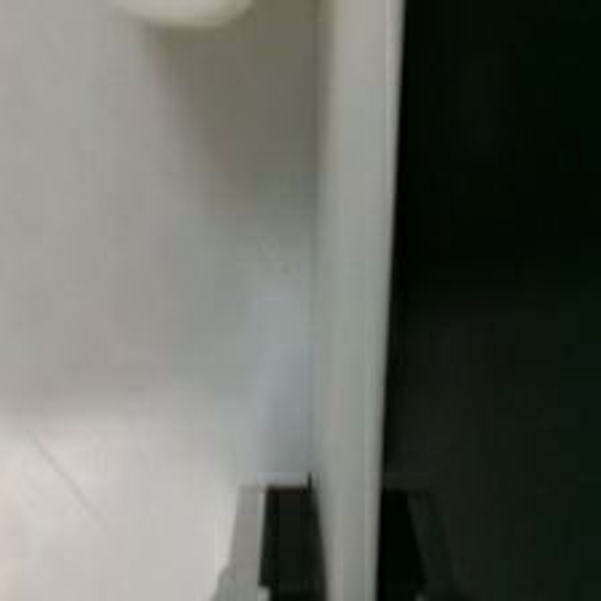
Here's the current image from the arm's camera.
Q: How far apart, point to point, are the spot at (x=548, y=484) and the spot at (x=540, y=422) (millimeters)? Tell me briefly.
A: Straight line: 10mm.
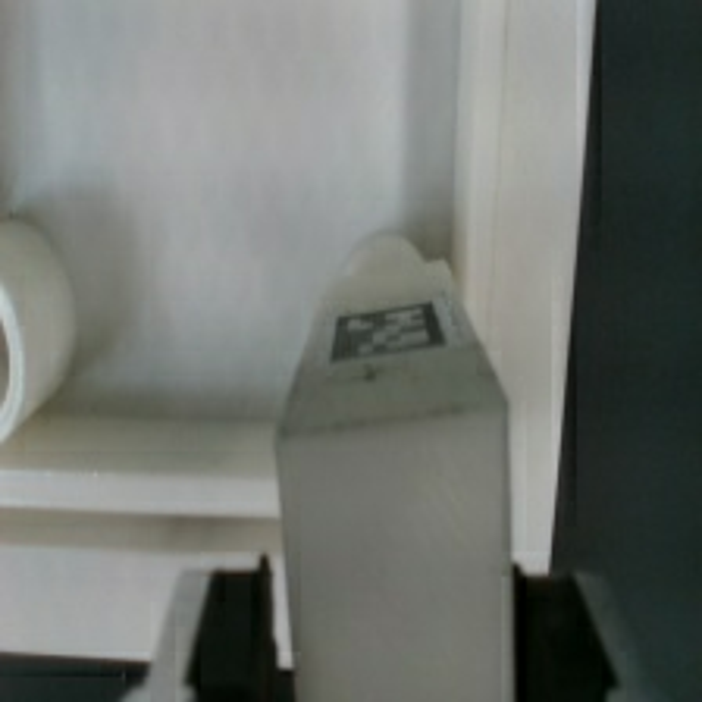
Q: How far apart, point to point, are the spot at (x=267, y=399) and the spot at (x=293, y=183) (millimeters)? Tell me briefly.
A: Straight line: 39mm.
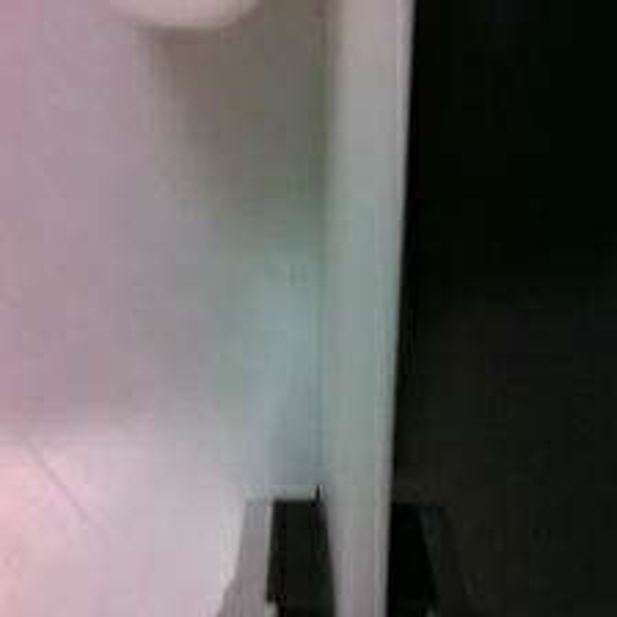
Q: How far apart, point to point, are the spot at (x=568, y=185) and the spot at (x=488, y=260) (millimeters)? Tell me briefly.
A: Straight line: 18mm.
